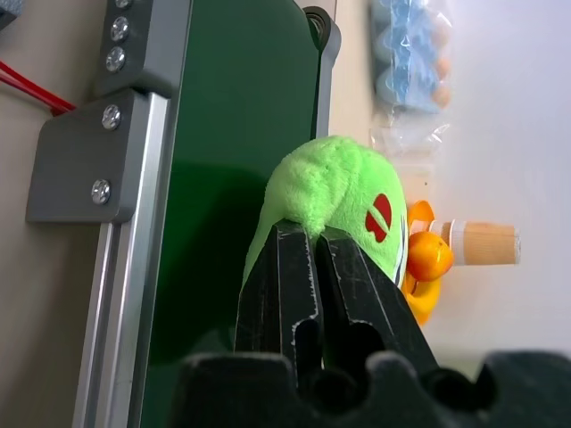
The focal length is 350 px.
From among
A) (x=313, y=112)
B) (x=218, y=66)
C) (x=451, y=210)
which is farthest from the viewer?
(x=451, y=210)

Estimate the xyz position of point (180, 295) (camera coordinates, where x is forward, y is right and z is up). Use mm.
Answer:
(111, -31, -26)

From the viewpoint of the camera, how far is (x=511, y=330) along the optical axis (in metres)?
0.53

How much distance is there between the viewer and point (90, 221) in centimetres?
10.4

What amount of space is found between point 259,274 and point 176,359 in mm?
54

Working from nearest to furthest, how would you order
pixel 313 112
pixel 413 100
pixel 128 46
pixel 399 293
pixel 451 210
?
1. pixel 399 293
2. pixel 128 46
3. pixel 313 112
4. pixel 413 100
5. pixel 451 210

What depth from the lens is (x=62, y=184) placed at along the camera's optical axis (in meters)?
0.12

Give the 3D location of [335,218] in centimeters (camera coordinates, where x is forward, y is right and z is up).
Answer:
(10.4, 1.6, -0.1)

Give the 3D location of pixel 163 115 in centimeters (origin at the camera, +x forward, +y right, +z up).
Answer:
(10.7, -3.5, 3.0)

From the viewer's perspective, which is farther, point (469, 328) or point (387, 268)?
point (469, 328)

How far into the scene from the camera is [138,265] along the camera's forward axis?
10.1 cm

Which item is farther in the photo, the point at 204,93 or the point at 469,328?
the point at 469,328

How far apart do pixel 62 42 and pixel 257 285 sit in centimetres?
12.8

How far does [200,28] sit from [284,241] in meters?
0.08

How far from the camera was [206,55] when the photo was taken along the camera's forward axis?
0.12 metres

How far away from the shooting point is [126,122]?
101mm

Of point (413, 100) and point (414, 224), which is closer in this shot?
point (413, 100)

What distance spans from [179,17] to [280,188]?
0.06 m

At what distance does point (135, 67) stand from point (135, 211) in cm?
4.1

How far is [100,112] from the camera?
0.11 m

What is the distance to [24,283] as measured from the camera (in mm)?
128

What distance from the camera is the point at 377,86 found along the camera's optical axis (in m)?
0.41

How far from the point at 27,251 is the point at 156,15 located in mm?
95
